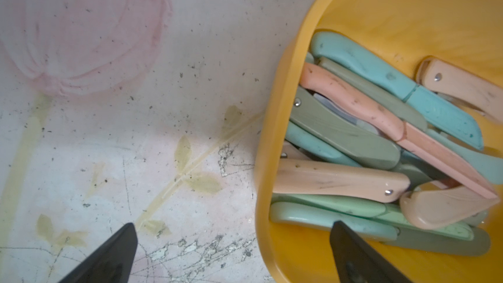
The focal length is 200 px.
Is the beige fruit knife at (303, 176) further left than the gripper is? (yes/no)
No
Tell me whether the jaws would still fall short of the beige fruit knife at (303, 176) once pushed 7 cm along their axis. (yes/no)
No
